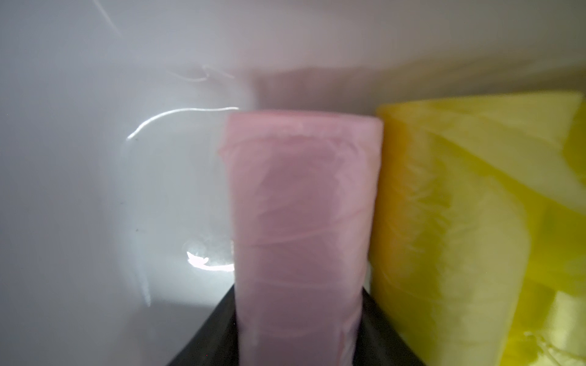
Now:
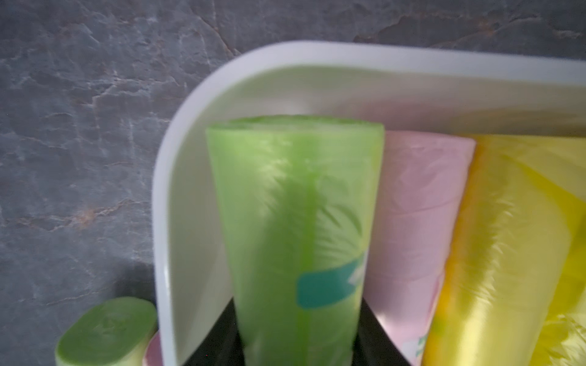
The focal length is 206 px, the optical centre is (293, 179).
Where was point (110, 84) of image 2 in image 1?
out of view
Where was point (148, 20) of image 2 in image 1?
out of view
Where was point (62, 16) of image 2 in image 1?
out of view
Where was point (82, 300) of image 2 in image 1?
out of view
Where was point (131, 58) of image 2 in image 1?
out of view
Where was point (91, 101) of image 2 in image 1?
out of view
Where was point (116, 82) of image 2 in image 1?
out of view
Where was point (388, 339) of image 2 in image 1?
on the gripper
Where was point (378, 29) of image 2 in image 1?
out of view
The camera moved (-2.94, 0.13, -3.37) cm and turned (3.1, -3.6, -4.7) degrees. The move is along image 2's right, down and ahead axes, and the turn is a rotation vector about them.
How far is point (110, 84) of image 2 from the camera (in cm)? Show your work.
In image 1: out of view, so can't triangulate
Estimated depth ≈ 12.3 cm
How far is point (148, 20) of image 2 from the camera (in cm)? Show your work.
In image 1: out of view, so can't triangulate
Estimated depth ≈ 11.5 cm
